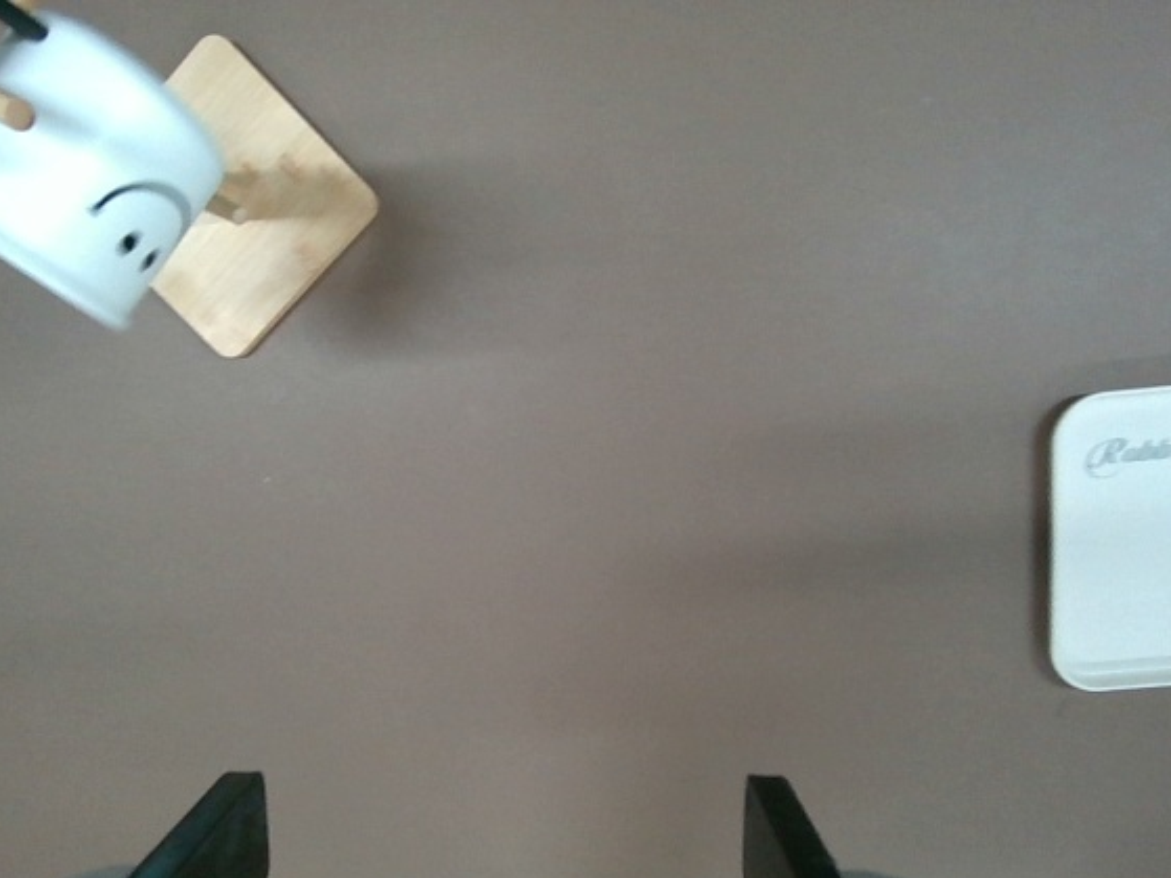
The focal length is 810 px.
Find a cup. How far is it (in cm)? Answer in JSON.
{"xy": [59, 177], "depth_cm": 29.2}
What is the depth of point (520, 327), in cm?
58.1
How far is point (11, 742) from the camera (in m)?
0.658
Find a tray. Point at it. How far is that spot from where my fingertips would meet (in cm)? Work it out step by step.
Where the fingertips would meet: pixel (506, 818), depth ≈ 16.4 cm
Tray: pixel (1149, 545), depth ≈ 58.1 cm
Forward = object depth − fingertip depth = 58.1 − 16.4 = 41.7 cm
Right of the fingertips ≈ 43.8 cm
Down from the fingertips ≈ -3.8 cm
Distance = √(forward² + right² + down²) = √(41.7² + 43.8² + (-3.8)²) = 60.6 cm
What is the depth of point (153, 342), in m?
0.596
